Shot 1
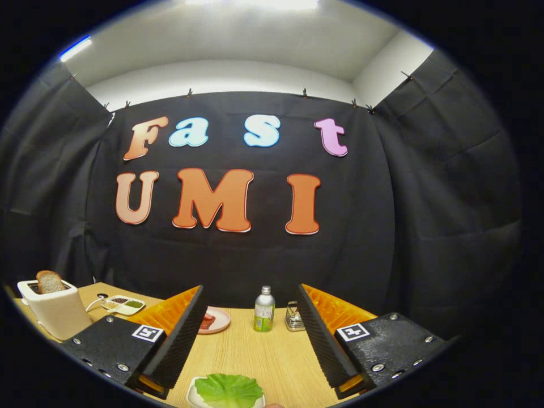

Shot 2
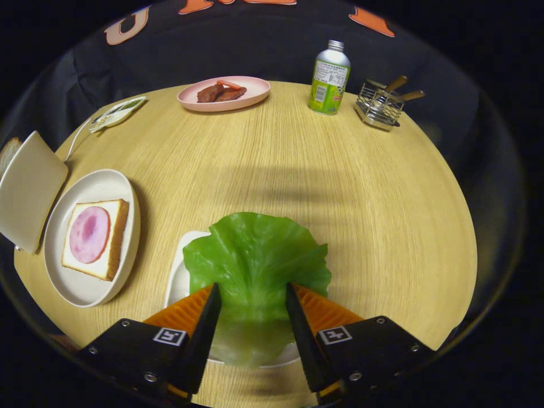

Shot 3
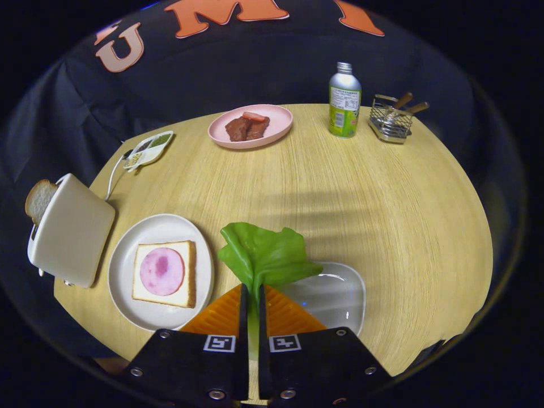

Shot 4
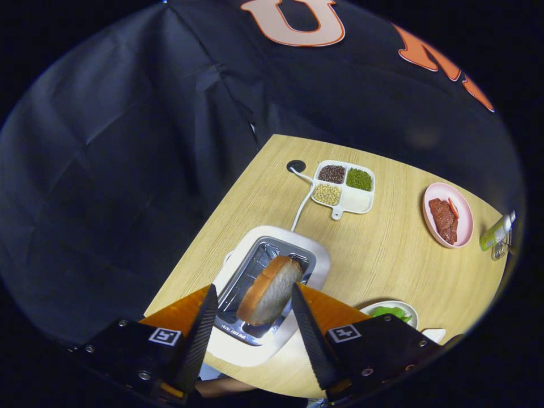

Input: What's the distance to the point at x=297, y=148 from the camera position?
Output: Looks like 61.0 cm.
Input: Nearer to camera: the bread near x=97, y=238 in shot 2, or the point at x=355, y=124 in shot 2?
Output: It's the bread near x=97, y=238 in shot 2.
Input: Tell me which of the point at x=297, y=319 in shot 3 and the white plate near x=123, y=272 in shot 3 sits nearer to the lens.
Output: That's the point at x=297, y=319 in shot 3.
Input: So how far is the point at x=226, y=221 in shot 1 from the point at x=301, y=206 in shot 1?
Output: I get 36.2 cm.
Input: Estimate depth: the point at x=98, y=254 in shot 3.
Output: Maybe 23.7 cm.
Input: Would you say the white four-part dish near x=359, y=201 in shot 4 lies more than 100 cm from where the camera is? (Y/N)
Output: N
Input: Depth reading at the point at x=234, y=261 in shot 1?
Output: I'd say 79.0 cm.
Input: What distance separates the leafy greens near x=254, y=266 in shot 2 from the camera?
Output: The camera is 14.1 cm from the leafy greens near x=254, y=266 in shot 2.
